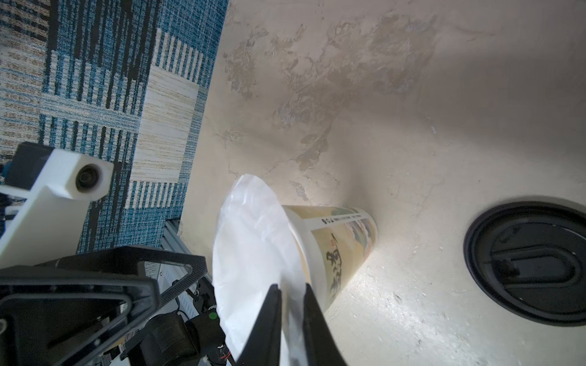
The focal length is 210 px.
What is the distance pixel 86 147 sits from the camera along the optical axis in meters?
0.42

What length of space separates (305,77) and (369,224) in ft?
0.73

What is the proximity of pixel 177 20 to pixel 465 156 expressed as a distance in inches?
22.54

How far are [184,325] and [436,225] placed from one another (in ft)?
1.35

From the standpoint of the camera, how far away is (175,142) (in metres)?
0.54

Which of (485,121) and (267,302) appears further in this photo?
(485,121)

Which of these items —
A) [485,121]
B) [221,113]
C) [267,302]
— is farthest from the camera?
[221,113]

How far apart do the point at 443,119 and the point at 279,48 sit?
272mm

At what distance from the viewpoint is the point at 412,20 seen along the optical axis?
232mm

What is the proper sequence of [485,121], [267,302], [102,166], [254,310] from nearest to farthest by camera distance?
[267,302]
[254,310]
[102,166]
[485,121]

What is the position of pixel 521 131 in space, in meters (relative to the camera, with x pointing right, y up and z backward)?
(0.202, 0.040, -0.179)

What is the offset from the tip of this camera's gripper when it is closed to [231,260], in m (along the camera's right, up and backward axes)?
(-0.040, 0.001, -0.043)

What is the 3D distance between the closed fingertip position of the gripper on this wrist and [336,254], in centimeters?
5.2

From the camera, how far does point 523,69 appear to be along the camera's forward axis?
0.18m

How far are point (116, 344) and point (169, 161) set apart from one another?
0.50m

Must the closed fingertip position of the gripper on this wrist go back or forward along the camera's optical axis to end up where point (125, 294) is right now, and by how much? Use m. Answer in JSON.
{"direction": "forward", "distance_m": 0.020}

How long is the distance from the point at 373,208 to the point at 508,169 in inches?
4.79

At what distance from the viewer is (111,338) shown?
0.11 metres

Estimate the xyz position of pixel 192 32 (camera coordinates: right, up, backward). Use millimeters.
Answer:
(-225, 321, -478)

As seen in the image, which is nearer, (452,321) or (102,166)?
(102,166)

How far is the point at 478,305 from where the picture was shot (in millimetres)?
192

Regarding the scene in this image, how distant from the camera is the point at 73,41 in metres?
0.35

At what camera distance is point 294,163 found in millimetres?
325

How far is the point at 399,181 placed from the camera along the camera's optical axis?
234 mm

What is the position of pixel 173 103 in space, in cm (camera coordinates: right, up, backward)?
(-28.3, 17.7, -50.1)

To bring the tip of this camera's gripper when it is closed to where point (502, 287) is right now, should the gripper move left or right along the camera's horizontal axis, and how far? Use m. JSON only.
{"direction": "right", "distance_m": 0.173}
